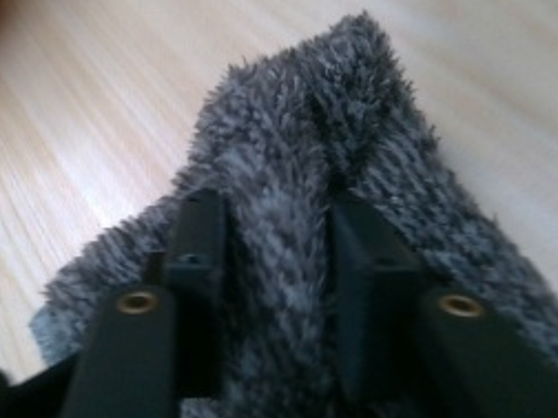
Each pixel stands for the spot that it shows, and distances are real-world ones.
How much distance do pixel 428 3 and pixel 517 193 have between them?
0.070 m

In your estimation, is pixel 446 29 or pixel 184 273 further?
pixel 446 29

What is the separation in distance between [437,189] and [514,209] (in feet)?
0.167

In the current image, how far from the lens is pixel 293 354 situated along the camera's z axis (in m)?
0.080

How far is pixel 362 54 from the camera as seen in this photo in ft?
0.341

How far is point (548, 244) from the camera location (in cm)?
13.4

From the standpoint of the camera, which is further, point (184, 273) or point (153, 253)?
point (153, 253)

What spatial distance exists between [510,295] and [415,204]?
0.074 feet

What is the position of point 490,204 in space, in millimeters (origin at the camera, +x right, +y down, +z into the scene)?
(57, -1, 139)

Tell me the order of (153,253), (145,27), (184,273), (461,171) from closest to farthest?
(184,273) < (153,253) < (461,171) < (145,27)

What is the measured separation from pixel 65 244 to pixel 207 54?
0.272ft

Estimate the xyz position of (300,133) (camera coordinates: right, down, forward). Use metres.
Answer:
(0.004, -0.015, 0.096)

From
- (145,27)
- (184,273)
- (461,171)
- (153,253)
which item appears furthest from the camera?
(145,27)

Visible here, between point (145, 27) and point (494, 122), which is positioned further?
point (145, 27)

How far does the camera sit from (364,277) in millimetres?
73

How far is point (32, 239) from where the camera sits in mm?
157

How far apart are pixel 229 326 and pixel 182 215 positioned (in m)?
0.022

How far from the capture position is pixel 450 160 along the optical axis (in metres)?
0.144

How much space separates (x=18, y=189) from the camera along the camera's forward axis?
164 millimetres

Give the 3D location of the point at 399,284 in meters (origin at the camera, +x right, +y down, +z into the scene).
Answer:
(0.017, 0.011, 0.072)

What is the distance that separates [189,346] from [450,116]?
0.111 m

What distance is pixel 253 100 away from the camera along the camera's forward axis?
102mm

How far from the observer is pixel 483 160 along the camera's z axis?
14.3 cm
